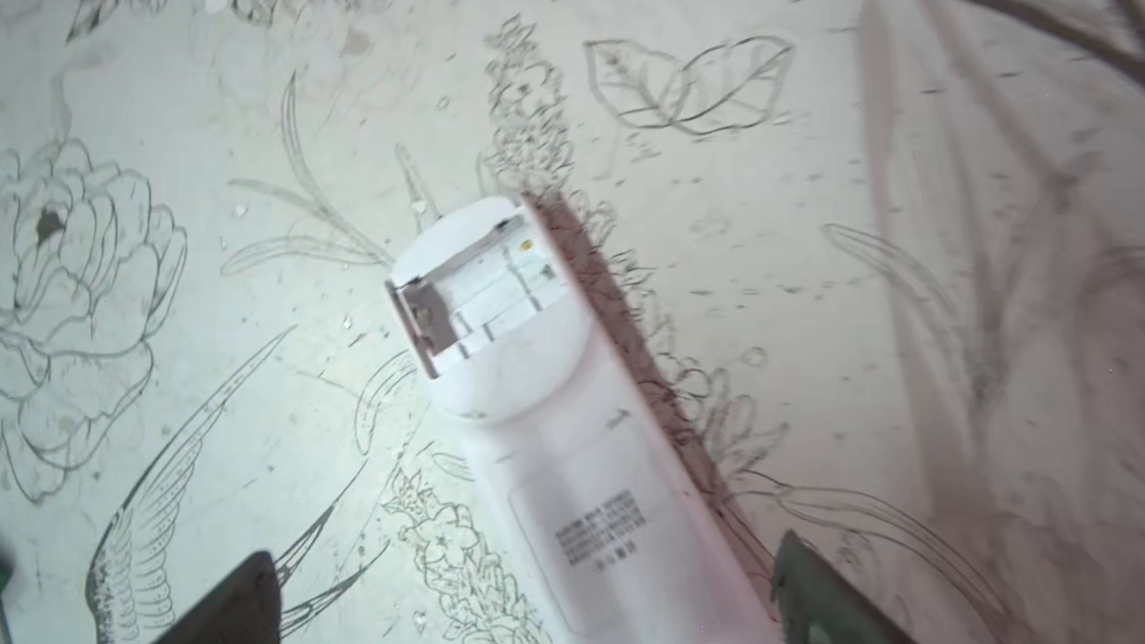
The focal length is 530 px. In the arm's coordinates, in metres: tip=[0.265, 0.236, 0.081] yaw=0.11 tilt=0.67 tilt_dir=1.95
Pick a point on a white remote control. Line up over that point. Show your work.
White remote control: at (567, 444)
Going straight down, the gripper lands at: (561, 507)
Error right in the picture ≈ 0.003 m
Error up in the picture ≈ 0.017 m
Picture right, in the arm's axes = (cos(yaw), sin(yaw)) = (cos(0.11), sin(0.11)) = (0.994, 0.110)
Picture up, in the arm's axes = (-sin(yaw), cos(yaw)) = (-0.110, 0.994)
Move = error right · picture right + error up · picture up = 0.003 · (0.994, 0.110) + 0.017 · (-0.110, 0.994) = (0.001, 0.017) m
Goal = tip + move = (0.265, 0.236) + (0.001, 0.017) = (0.266, 0.253) m
Length of the move = √(0.001² + 0.017²) = 0.017 m
Lined up before the move (within 0.02 m)? 0.017 < 0.02, so yes
